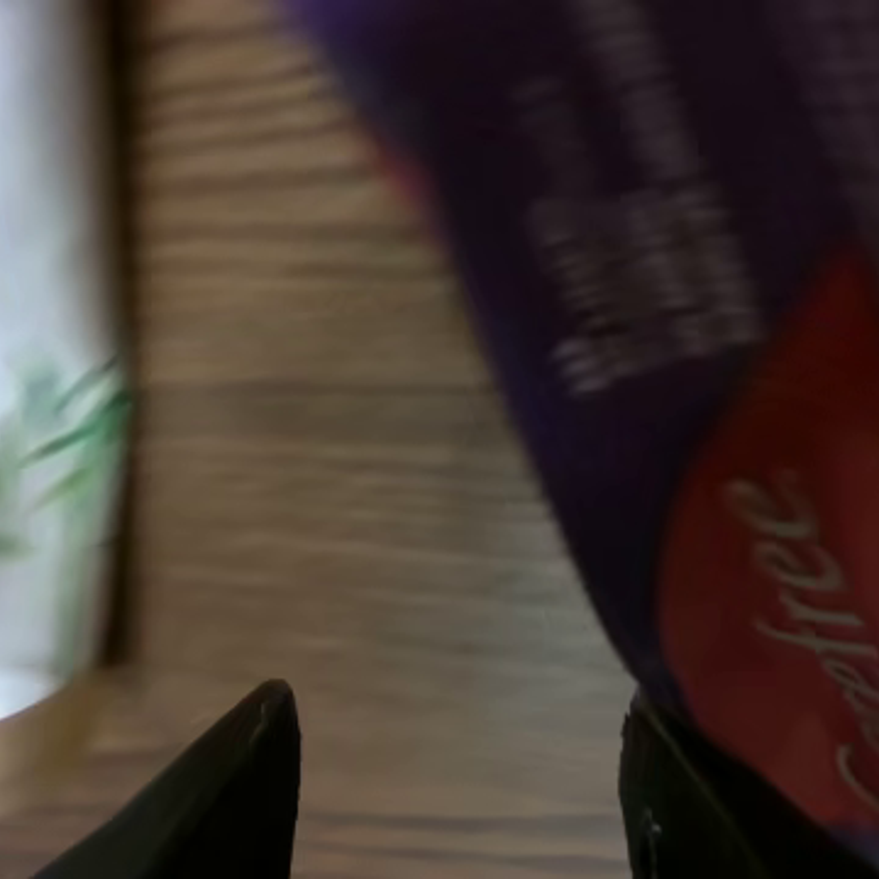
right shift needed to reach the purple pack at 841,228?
yes

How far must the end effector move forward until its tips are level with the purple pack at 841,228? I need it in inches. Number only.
1.2

